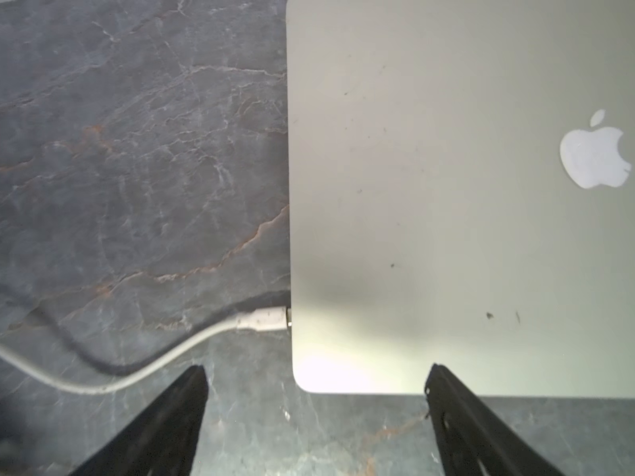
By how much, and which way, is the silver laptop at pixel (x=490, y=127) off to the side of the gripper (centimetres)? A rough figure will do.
My estimate is 9 centimetres to the right.
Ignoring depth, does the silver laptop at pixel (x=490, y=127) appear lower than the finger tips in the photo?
No.
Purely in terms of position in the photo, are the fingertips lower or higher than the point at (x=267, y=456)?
In the photo, the fingertips appear higher than the point at (x=267, y=456).
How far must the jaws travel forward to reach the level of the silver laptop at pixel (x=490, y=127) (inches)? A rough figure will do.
I'd say 3 inches.
